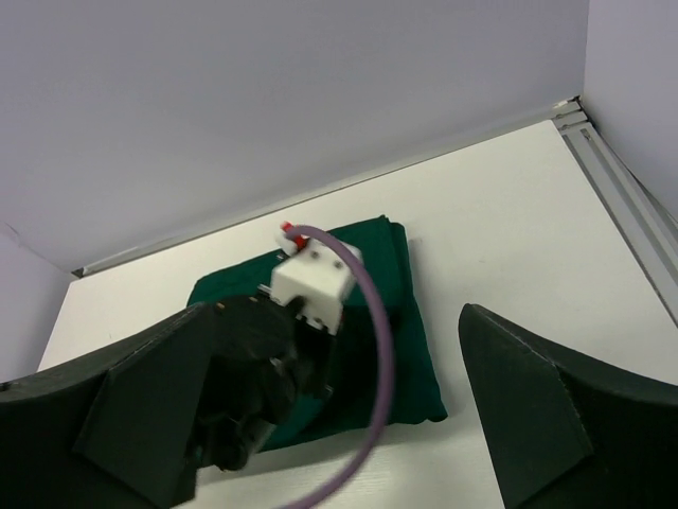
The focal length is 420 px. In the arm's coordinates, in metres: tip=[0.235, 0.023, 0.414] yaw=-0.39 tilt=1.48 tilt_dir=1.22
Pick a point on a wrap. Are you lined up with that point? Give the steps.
Wrap: at (418, 329)
Where the gripper would land if lowered straight down: (485, 463)
Offset right in the picture ≈ -0.045 m
Offset up in the picture ≈ 0.150 m
Picture right, in the arm's axes = (cos(yaw), sin(yaw)) = (cos(-0.39), sin(-0.39)) = (0.925, -0.380)
Picture up, in the arm's axes = (-sin(yaw), cos(yaw)) = (0.380, 0.925)
Move = offset right × picture right + offset up × picture up = -0.045 × (0.925, -0.380) + 0.150 × (0.380, 0.925) = (0.015, 0.156) m
Goal = tip + move = (0.235, 0.023) + (0.015, 0.156) = (0.250, 0.179) m
Distance to move = √(0.015² + 0.156²) = 0.157 m
Lined up (within 0.02 m)? 0.157 ≥ 0.02, so no
